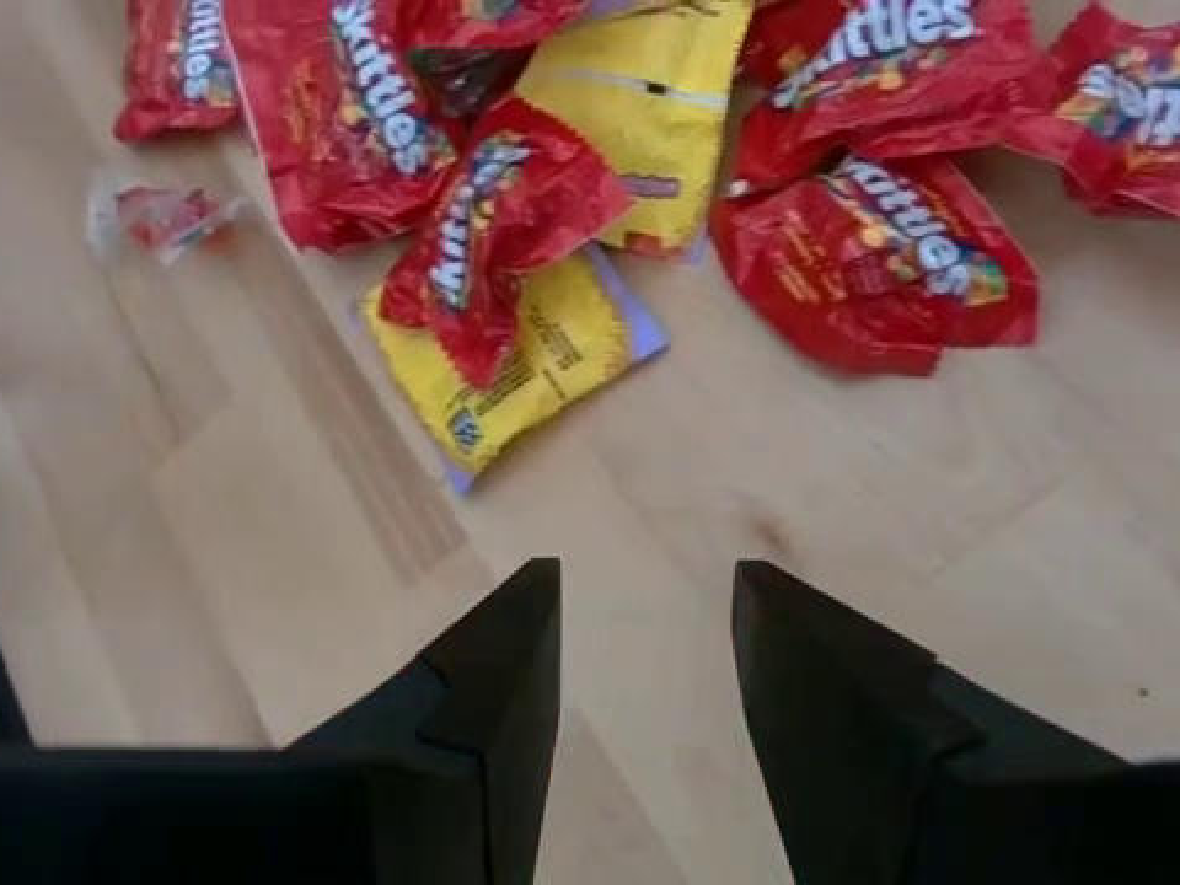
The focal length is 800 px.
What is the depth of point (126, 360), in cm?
30.9
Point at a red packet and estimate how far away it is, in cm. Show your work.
Location: (532, 197)
Edges: (428, 327), (575, 135)
Size in pixels = √((575 − 428)² + (327 − 135)²) = 242 px
Real size ≈ 7.0 cm
Distance from the camera = focal length × real size ÷ size in pixels = 800 × 7.0 ÷ 242 = 23.1 cm
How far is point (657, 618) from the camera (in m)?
0.224
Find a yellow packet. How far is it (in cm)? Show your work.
Location: (630, 74)
Edges: (516, 87), (720, 132)
Size in pixels = √((720 − 516)² + (132 − 87)²) = 209 px
Real size ≈ 6.4 cm
Distance from the camera = focal length × real size ÷ size in pixels = 800 × 6.4 ÷ 209 = 24.5 cm
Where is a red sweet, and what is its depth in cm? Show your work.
Location: (876, 261)
Edges: (846, 160), (910, 374)
Size in pixels = √((910 − 846)² + (374 − 160)²) = 223 px
Real size ≈ 5.8 cm
Distance from the camera = focal length × real size ÷ size in pixels = 800 × 5.8 ÷ 223 = 20.8 cm
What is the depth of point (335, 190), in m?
0.257
